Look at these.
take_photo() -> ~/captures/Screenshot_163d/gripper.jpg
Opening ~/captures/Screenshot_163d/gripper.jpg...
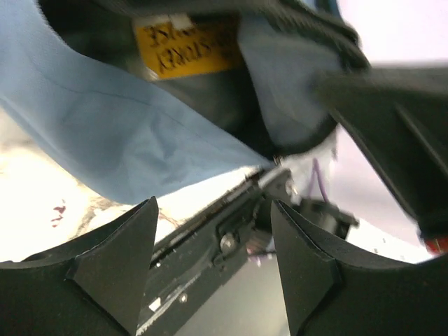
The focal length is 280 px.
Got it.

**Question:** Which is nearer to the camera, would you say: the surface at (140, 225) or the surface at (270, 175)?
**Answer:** The surface at (140, 225)

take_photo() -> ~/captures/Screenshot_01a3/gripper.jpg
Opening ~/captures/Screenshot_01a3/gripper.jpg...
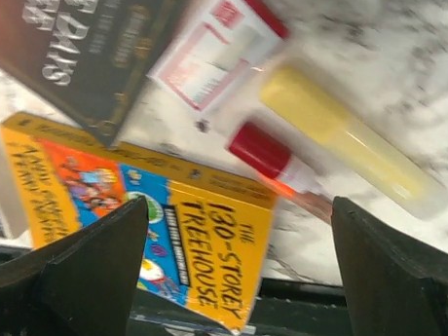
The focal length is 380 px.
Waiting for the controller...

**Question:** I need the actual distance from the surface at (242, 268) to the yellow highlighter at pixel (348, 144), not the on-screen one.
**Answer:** 4.9 inches

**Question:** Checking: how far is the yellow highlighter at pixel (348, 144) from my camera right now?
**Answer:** 7.4 inches

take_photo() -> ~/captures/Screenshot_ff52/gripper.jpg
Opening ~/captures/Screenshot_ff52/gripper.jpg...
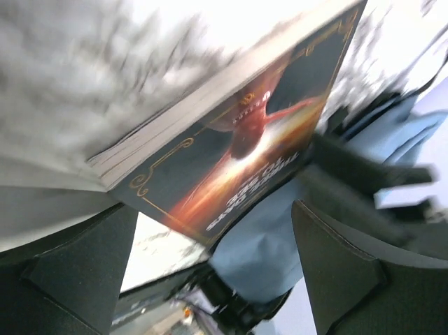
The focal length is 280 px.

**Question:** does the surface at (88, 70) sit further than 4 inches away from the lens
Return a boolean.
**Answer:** False

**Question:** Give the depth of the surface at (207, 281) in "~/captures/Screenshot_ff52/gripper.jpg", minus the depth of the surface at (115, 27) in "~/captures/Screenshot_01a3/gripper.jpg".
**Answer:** 13.9 inches

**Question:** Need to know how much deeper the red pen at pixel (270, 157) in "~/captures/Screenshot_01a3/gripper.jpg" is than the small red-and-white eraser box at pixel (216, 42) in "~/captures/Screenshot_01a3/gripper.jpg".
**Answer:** 1.1 inches

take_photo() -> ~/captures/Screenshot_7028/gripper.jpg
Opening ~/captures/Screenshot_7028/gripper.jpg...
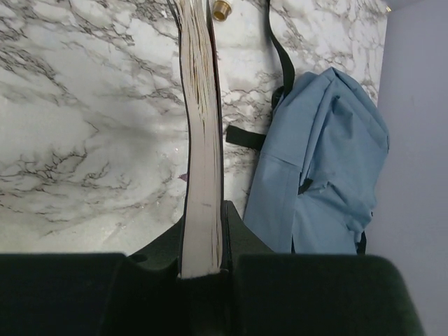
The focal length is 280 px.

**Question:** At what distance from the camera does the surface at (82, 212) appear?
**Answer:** 11.0 inches

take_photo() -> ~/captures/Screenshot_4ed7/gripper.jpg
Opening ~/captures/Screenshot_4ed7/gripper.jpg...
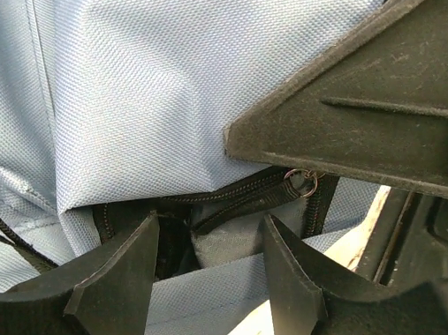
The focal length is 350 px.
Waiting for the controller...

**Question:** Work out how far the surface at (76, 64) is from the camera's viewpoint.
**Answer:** 4.4 inches

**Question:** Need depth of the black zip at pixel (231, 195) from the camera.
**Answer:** 5.3 inches

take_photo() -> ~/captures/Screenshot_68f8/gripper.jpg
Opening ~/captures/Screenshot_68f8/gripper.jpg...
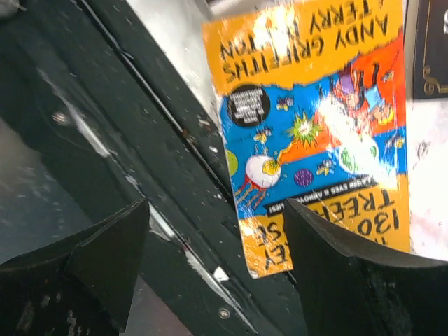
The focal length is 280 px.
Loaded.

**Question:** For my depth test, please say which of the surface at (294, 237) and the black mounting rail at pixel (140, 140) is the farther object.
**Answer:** The black mounting rail at pixel (140, 140)

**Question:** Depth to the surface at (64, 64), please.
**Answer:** 9.0 inches

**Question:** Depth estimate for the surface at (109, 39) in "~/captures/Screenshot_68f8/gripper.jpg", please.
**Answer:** 8.6 inches

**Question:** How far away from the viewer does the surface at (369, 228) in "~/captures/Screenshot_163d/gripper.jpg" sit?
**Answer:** 13.9 inches

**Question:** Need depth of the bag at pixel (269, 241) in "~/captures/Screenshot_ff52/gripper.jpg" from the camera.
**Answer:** 13.0 inches

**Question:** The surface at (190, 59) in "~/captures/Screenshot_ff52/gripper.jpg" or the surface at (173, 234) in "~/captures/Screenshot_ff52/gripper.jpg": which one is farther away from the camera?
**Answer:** The surface at (173, 234) in "~/captures/Screenshot_ff52/gripper.jpg"

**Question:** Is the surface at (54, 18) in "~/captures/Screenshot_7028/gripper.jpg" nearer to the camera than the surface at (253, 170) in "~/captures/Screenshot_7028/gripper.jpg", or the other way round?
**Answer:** The surface at (54, 18) in "~/captures/Screenshot_7028/gripper.jpg"

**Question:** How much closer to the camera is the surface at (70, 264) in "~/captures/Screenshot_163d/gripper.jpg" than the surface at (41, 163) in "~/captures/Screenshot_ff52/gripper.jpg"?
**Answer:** 1.0 inches

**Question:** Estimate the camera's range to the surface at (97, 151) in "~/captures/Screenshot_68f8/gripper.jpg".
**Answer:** 9.7 inches

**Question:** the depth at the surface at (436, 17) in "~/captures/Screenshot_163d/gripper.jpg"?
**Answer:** 17.0 inches

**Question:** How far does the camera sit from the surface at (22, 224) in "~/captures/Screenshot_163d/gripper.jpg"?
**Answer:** 8.4 inches

